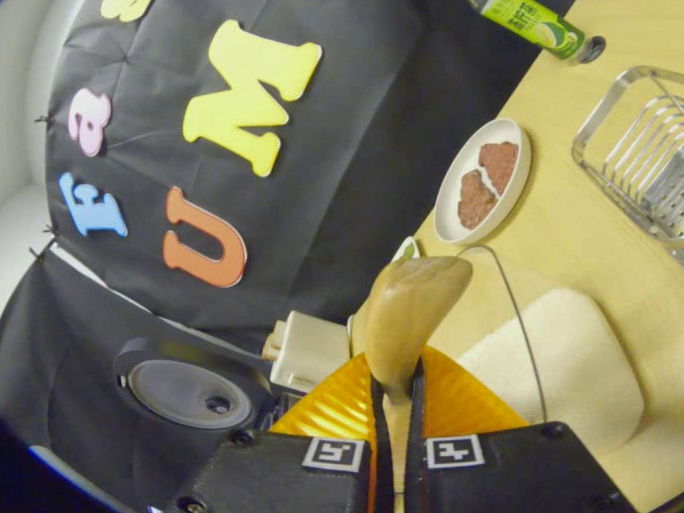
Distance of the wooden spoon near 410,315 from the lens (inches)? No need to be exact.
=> Estimated at 4 in.
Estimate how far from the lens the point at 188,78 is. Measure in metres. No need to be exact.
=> Estimated at 0.60 m.
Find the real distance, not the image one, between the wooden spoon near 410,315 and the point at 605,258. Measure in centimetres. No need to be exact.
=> That's roughly 22 cm.
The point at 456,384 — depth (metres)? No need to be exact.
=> I'd say 0.10 m.
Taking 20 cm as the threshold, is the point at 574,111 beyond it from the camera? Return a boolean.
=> true
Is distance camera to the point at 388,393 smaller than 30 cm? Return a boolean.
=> true
